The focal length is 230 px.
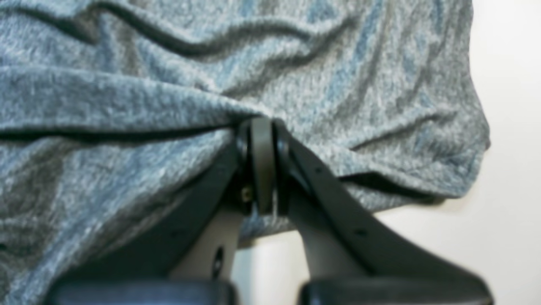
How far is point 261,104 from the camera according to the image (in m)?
0.135

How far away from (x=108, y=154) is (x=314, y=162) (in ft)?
0.337

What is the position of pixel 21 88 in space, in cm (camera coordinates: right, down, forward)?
(-11.6, -3.0, 10.5)

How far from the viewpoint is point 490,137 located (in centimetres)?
17.5

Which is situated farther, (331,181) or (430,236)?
(430,236)

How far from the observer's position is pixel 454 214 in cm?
16.2

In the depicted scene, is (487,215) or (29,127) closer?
(29,127)

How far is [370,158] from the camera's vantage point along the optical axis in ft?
0.465

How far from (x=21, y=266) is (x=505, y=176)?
0.305 metres

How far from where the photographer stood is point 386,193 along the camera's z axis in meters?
0.143

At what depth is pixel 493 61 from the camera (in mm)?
194

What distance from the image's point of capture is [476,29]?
7.72 inches

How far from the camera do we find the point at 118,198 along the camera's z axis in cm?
10.5

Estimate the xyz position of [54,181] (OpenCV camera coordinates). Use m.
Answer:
(-0.105, 0.014, 0.111)

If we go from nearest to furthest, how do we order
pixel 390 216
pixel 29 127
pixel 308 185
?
pixel 308 185 < pixel 29 127 < pixel 390 216

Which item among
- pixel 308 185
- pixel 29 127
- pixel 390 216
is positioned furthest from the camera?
pixel 390 216

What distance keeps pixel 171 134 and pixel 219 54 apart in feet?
0.179

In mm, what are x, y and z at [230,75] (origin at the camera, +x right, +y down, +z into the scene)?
(-23, -44, 131)

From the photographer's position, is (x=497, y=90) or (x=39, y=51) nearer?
(x=39, y=51)

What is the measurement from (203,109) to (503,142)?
0.751 ft

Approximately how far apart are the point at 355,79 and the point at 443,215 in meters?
0.112

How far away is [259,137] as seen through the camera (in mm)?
97

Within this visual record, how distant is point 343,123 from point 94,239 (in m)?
0.142
